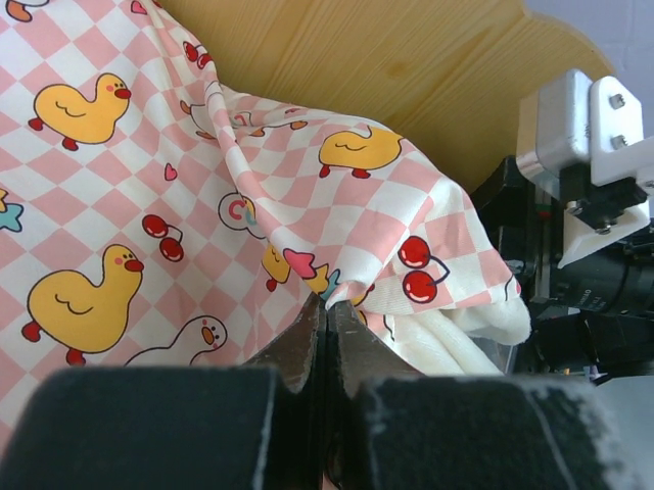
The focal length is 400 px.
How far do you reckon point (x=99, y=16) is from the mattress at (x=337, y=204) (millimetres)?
~180 millimeters
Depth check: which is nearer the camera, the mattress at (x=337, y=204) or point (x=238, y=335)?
the mattress at (x=337, y=204)
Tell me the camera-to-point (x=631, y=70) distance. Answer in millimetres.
~528 millimeters
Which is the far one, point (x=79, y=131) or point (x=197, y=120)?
point (x=197, y=120)
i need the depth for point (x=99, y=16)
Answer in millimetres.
~214 millimeters
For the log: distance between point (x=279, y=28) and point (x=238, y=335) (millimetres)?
~200 millimeters
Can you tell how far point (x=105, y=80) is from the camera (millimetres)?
~220 millimeters
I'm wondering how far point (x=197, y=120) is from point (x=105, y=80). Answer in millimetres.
~53 millimeters
